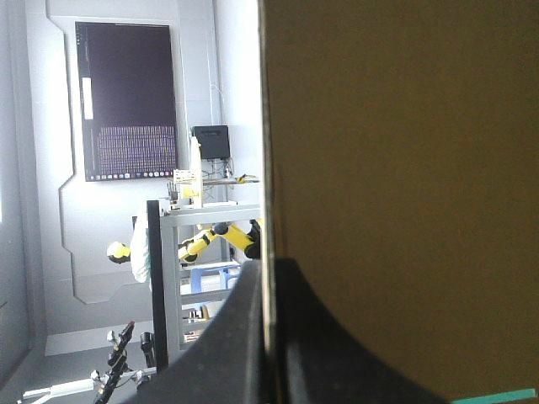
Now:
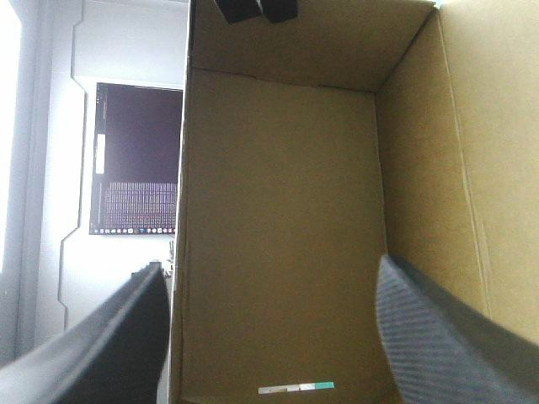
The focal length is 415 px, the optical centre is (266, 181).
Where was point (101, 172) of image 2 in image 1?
[90, 117]
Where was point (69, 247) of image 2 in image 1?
[67, 194]
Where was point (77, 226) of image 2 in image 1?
[73, 174]
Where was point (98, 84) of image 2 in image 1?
[77, 24]
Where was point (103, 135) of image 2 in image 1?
[88, 79]
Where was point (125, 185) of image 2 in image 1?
[117, 130]
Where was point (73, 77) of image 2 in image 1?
[50, 17]
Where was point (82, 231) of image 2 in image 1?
[79, 178]
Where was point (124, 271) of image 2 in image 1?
[125, 215]
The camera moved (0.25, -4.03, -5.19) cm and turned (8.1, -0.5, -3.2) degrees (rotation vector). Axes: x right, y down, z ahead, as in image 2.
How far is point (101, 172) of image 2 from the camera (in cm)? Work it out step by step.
Match in image 1: (90, 117)
Lens distortion: small
Corrected for the turn = (90, 117) rotated by (-8.1, 0.5, 3.2) degrees = (99, 167)
Shift in y = 167 - 172 = -5 px, too small to triangulate
Depth ~ 394.6 cm
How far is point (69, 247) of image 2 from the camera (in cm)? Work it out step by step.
Match in image 1: (67, 194)
Lens distortion: small
Corrected for the turn = (67, 194) rotated by (-8.1, 0.5, 3.2) degrees = (67, 242)
Shift in y = 242 - 247 = -5 px, too small to triangulate
Depth ~ 379.5 cm
